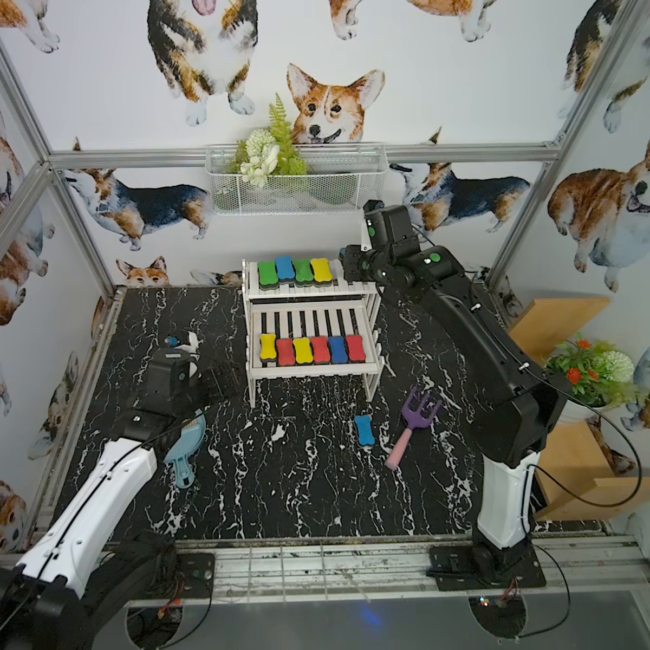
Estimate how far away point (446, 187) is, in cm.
104.8
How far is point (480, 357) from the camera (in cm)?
53.7
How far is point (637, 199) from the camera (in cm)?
77.9
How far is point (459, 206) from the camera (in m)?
1.09
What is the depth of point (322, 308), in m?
1.01
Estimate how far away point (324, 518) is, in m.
0.82
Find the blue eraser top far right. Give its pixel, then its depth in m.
(365, 436), 0.914 m
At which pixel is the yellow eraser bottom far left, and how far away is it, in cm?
(267, 340), 93.1 cm
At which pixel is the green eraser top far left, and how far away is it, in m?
(267, 275), 0.869 m
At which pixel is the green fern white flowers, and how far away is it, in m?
(261, 151), 0.814 m
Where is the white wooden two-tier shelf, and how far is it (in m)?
(299, 324), 0.979 m
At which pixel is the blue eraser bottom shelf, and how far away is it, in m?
(338, 354), 0.896 m
